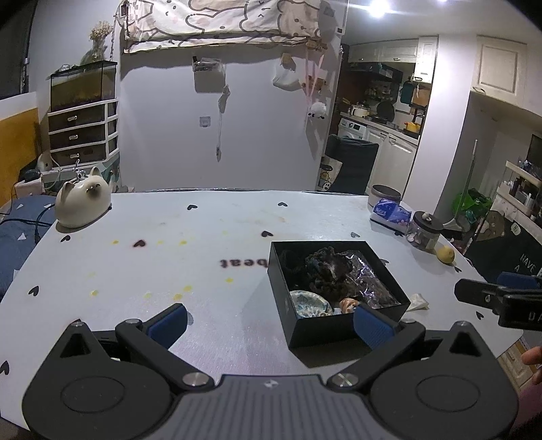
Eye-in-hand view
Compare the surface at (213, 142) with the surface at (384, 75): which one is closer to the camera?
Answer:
the surface at (213, 142)
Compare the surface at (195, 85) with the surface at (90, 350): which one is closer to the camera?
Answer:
the surface at (90, 350)
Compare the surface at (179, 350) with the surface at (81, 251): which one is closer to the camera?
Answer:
the surface at (179, 350)
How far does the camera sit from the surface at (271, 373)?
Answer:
about 31 cm
